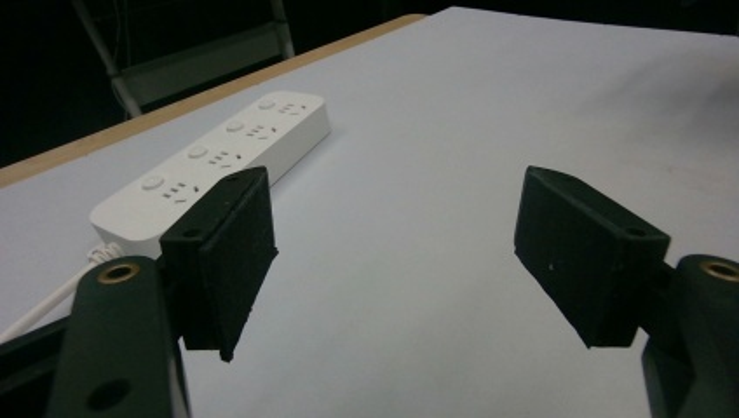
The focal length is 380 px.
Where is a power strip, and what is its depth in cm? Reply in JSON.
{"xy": [271, 134], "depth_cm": 30.4}
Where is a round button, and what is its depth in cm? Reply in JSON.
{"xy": [152, 182], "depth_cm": 26.3}
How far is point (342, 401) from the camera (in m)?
0.17
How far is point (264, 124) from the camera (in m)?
0.32
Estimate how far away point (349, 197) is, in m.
0.28
